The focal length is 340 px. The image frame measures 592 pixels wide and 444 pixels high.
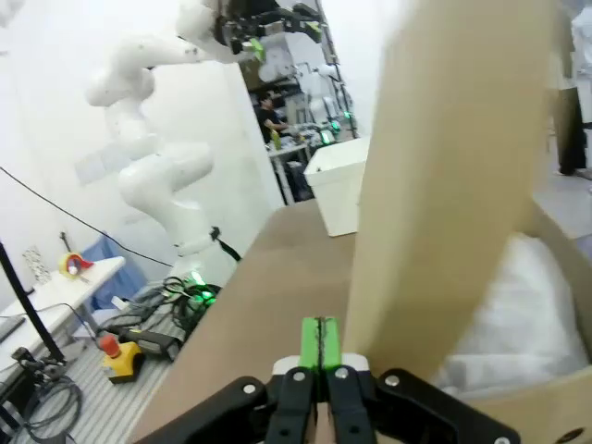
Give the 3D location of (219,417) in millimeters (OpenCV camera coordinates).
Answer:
(-18, 49, 79)

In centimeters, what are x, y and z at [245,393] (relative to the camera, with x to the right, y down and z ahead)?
(-1.2, 4.5, 8.7)

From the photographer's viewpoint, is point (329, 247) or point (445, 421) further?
point (329, 247)

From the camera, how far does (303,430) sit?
7.5 cm

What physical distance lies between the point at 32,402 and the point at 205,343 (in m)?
0.507

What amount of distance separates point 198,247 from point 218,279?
0.104m

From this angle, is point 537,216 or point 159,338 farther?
point 159,338

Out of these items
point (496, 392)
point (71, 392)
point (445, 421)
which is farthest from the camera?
point (71, 392)

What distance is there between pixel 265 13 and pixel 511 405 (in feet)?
1.846

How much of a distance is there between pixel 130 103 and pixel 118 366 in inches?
26.70

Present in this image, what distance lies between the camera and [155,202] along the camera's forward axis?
0.828m

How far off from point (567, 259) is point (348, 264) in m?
0.327

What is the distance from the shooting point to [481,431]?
2.53 inches

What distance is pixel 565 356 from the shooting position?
212mm

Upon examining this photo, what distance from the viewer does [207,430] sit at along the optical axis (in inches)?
3.02

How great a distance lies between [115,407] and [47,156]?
72.31 inches

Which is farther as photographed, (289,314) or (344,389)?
(289,314)

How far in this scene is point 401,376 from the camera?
0.091 metres

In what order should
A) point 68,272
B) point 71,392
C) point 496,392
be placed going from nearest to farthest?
point 496,392 < point 71,392 < point 68,272

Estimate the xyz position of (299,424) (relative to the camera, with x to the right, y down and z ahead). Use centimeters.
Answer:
(0.3, 4.9, 7.7)

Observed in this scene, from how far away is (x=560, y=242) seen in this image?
0.348 m

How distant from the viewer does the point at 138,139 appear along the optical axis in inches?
32.37

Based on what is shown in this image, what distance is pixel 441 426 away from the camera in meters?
0.072
